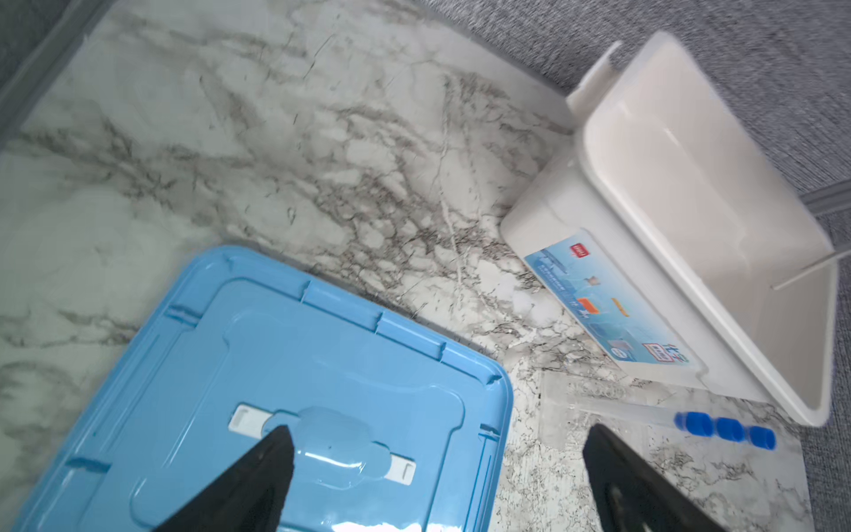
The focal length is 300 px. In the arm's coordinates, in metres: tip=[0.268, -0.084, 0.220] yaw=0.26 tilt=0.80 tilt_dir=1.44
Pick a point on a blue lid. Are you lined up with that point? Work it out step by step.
Blue lid: at (258, 350)
Spot straight below the gripper: (353, 388)
Error right in the image ≈ -0.083 m
Error up in the image ≈ 0.033 m
Image right, in the arm's axes = (cos(yaw), sin(yaw)) = (cos(0.26), sin(0.26)) = (0.966, 0.257)
Image up, in the arm's axes = (-sin(yaw), cos(yaw)) = (-0.257, 0.966)
Move = error right · image right + error up · image up = -0.083 · (0.966, 0.257) + 0.033 · (-0.257, 0.966) = (-0.089, 0.011) m
Target = tip + move = (0.268, -0.084) + (-0.089, 0.011) = (0.179, -0.073) m
Length of the move = √((-0.089)² + 0.011²) = 0.090 m
Lined up (within 0.02 m)? 0.090 ≥ 0.02, so no
